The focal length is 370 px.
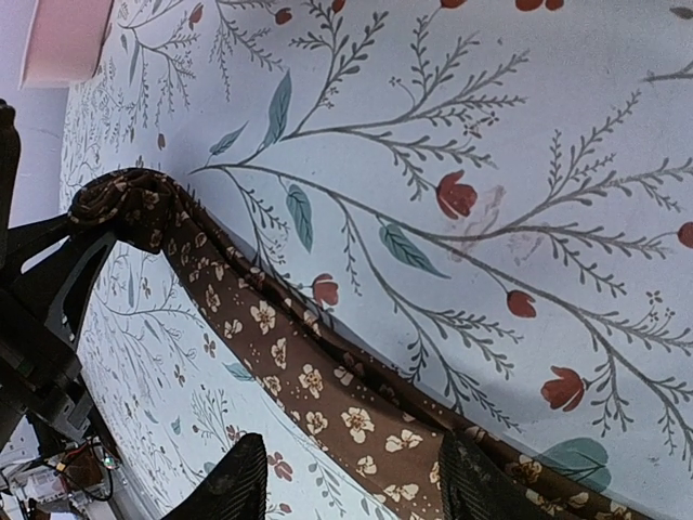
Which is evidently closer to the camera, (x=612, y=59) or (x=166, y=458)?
(x=612, y=59)

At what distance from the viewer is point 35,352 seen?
0.094m

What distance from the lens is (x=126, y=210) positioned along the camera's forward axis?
0.529ft

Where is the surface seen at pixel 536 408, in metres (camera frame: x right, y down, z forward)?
(0.048, 0.039, 0.080)

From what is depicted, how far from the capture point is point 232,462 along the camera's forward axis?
0.241ft

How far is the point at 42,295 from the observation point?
10.8 cm

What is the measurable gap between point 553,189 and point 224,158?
0.127 meters

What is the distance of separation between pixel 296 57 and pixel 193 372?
0.556ft

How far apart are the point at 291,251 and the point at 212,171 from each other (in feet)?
0.200

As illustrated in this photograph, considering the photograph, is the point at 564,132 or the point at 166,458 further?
the point at 166,458

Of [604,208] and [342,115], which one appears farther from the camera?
[342,115]

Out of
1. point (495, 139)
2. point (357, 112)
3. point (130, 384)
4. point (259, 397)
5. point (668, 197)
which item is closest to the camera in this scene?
point (668, 197)

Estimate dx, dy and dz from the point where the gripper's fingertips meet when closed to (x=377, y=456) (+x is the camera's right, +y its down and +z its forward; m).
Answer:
(0.008, 0.012, 0.014)

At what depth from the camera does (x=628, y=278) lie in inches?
2.57

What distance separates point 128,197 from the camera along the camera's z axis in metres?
0.157

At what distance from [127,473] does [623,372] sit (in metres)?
0.574

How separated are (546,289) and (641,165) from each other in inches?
1.44

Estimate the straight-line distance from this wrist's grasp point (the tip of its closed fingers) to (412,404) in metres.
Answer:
0.021

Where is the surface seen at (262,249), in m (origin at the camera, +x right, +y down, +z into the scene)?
(-0.033, -0.003, 0.138)

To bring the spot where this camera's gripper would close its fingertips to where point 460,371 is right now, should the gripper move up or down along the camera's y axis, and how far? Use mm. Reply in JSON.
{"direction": "up", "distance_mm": 22}

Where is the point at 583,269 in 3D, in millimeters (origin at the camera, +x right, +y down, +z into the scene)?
(53, 3, 72)

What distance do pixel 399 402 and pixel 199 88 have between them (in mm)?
163

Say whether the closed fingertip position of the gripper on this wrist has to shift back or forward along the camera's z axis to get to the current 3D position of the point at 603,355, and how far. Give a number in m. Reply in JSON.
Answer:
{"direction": "back", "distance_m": 0.024}

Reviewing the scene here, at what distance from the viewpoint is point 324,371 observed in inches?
4.65

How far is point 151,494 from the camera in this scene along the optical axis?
0.337 meters

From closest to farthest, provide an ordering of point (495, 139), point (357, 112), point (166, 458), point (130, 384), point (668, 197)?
point (668, 197), point (495, 139), point (357, 112), point (166, 458), point (130, 384)

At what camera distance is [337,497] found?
0.427ft
